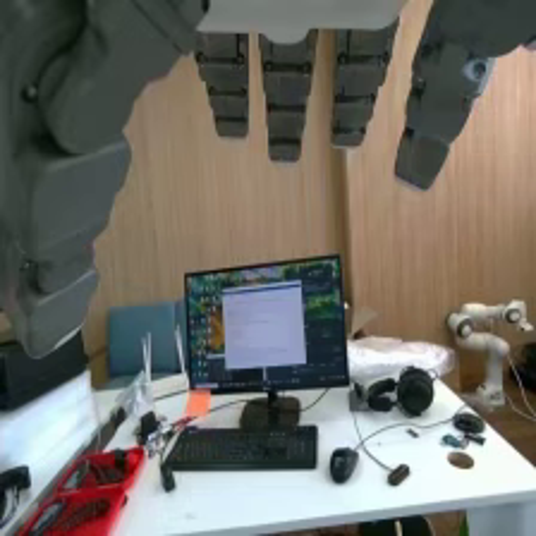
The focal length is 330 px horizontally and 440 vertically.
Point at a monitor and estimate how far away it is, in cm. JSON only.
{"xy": [264, 321], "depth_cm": 110.6}
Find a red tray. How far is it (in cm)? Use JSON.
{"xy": [89, 491], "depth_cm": 85.0}
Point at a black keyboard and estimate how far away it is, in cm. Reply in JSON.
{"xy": [242, 448], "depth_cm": 96.0}
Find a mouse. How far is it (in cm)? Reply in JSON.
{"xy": [343, 465], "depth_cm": 82.3}
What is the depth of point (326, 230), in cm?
288.3
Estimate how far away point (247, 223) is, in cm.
287.3
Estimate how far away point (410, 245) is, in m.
2.640
